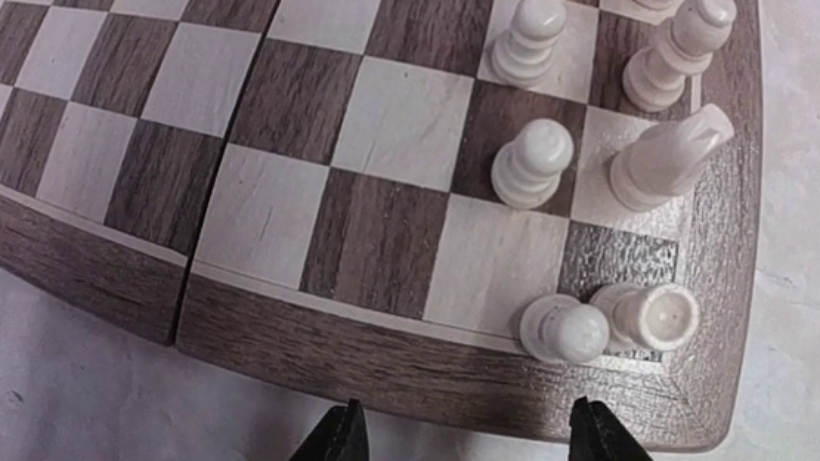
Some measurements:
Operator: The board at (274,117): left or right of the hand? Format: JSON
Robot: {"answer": "left"}
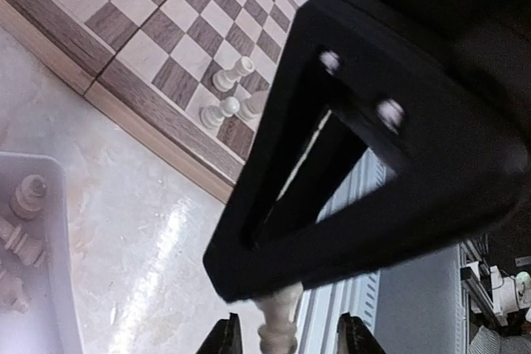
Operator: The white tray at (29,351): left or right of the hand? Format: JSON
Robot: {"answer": "left"}
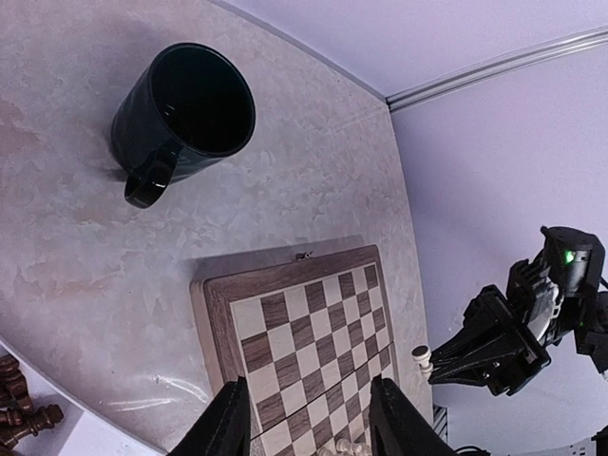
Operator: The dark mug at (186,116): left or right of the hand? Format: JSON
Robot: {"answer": "left"}
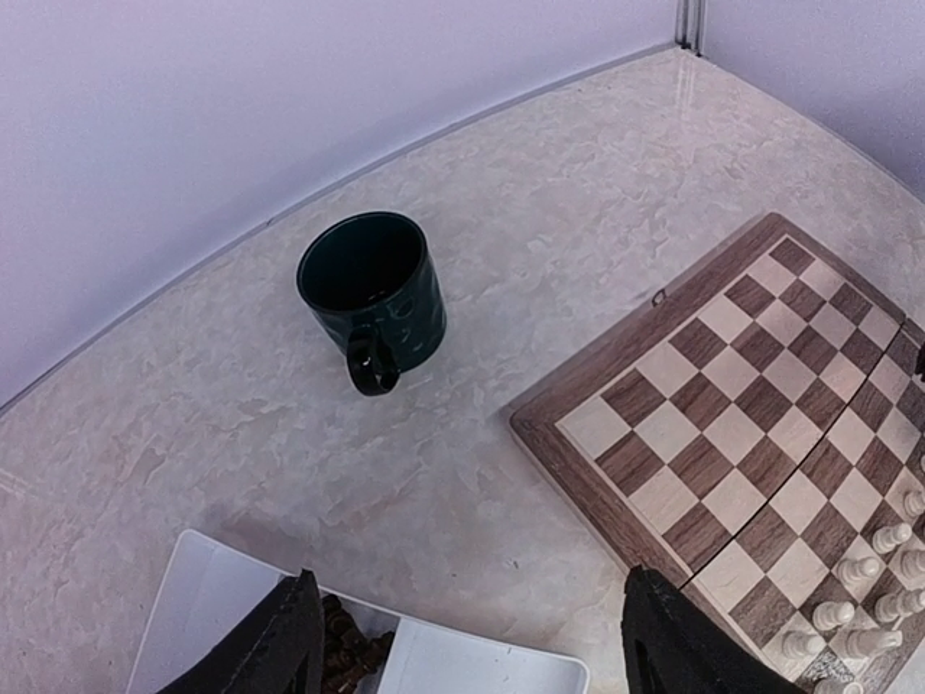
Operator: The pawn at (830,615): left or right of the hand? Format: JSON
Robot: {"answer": "right"}
